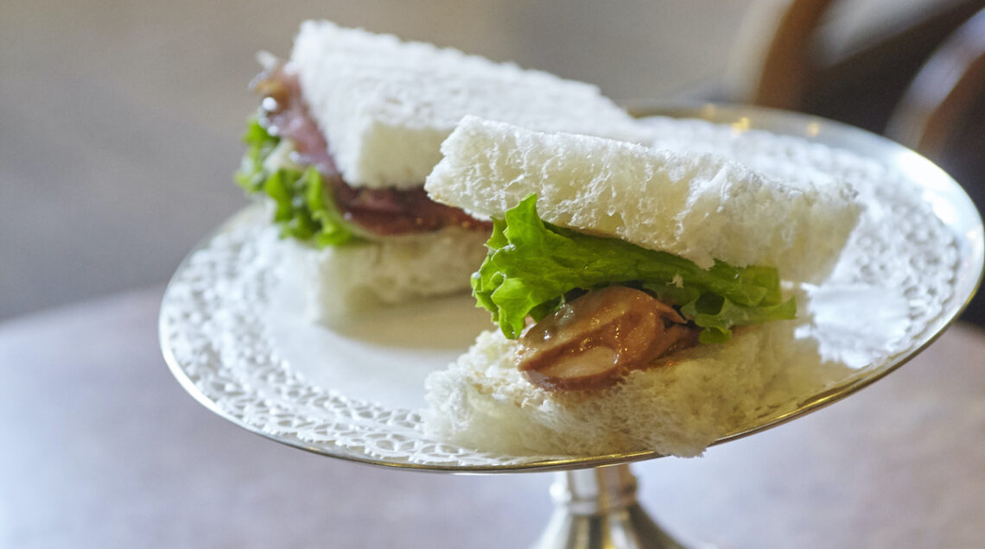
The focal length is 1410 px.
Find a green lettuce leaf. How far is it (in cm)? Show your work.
Pixel: (605, 262)
Edge pixels: (486, 260), (794, 301)
Apparent size = √((794 - 486)² + (301 - 260)²) = 311 px
Real size ≈ 5.8 cm
Depth = focal length · real size / apparent size = 1410 · 5.8 / 311 = 26.3 cm
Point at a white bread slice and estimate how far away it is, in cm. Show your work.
Pixel: (646, 196)
Edge pixels: (445, 157), (847, 237)
Apparent size = √((847 - 445)² + (237 - 157)²) = 410 px
Real size ≈ 7.6 cm
Depth = focal length · real size / apparent size = 1410 · 7.6 / 410 = 26.1 cm
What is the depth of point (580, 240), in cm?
26.7
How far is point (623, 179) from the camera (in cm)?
26.0
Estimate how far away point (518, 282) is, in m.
0.264
